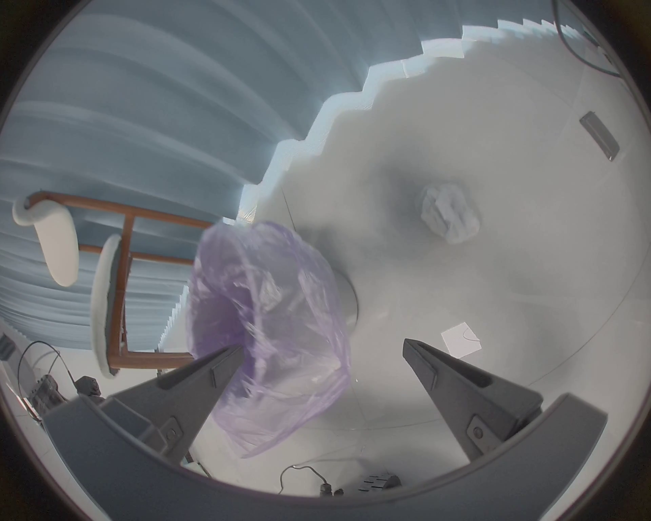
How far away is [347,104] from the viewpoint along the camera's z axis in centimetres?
41.6

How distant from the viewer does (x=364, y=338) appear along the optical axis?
0.326m

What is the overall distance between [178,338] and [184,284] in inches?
24.83

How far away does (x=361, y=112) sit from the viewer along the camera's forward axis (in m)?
0.384

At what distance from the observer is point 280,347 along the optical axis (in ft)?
0.442

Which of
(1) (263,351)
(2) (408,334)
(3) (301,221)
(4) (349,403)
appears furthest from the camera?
(3) (301,221)

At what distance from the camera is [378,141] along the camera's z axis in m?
0.350

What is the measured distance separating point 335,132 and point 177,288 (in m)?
1.195

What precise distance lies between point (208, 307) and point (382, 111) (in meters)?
0.582

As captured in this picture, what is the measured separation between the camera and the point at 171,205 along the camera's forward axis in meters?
0.434

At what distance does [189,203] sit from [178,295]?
87.0cm

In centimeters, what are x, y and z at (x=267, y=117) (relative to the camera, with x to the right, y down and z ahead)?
(-15.0, -38.4, 37.3)

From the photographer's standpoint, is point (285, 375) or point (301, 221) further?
point (301, 221)

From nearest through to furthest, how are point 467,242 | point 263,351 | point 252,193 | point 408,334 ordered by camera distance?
point 263,351 → point 467,242 → point 408,334 → point 252,193

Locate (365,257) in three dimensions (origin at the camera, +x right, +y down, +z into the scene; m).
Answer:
(0.081, -0.009, 0.345)

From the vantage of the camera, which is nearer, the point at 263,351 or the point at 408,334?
the point at 263,351

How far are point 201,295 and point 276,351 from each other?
0.682ft

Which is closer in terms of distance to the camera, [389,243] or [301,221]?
[389,243]

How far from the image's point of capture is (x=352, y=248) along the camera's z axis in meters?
0.364

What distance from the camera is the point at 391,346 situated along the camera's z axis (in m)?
0.292

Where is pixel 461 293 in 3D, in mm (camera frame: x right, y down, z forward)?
(221, 51, 236)

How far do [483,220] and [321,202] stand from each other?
345 mm

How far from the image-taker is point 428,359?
6.9 cm
